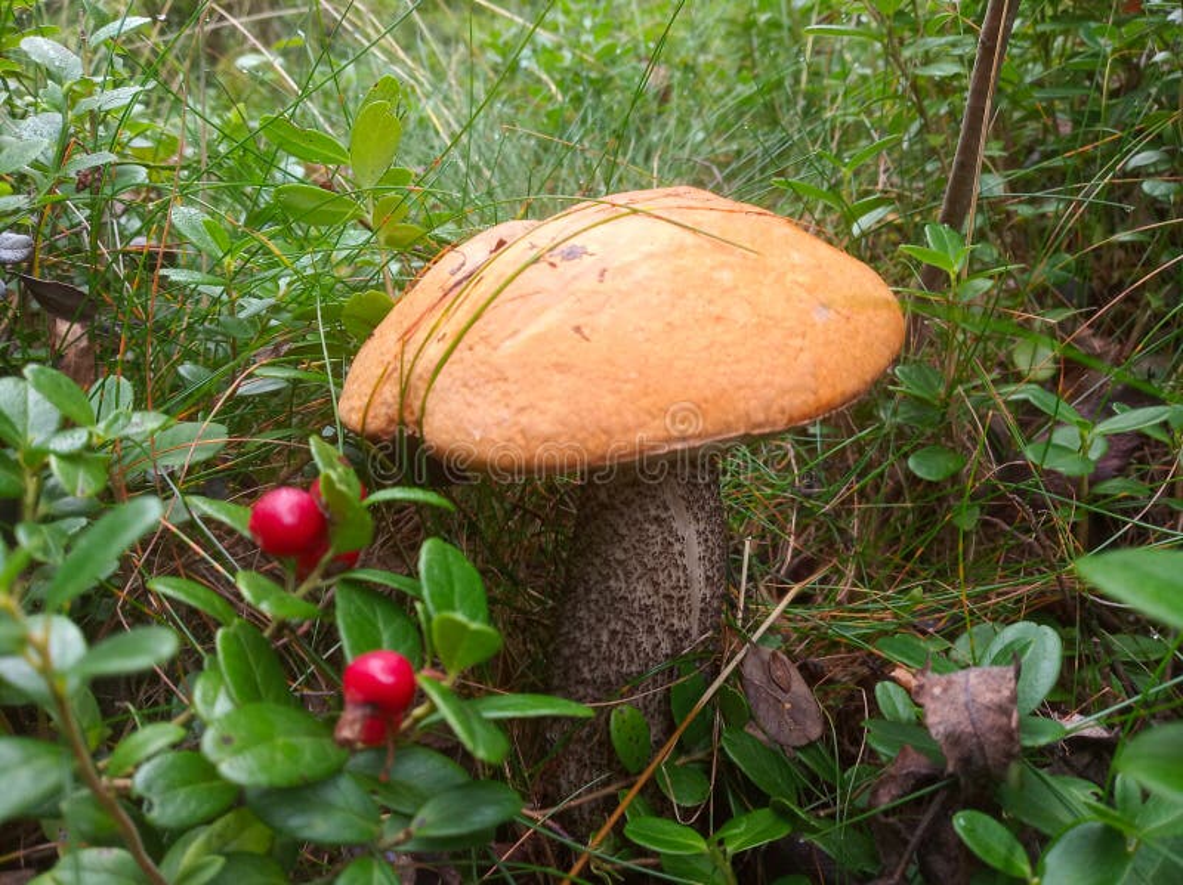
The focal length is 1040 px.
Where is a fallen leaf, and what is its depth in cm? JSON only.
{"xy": [972, 718], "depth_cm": 14.2}
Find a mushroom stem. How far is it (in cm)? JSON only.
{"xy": [636, 600], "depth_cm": 18.1}
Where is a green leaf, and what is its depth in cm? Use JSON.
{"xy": [272, 746], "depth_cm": 11.5}
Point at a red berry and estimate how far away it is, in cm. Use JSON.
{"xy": [287, 522], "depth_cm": 12.8}
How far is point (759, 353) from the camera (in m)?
0.142
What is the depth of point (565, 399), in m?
0.138
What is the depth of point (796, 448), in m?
0.256
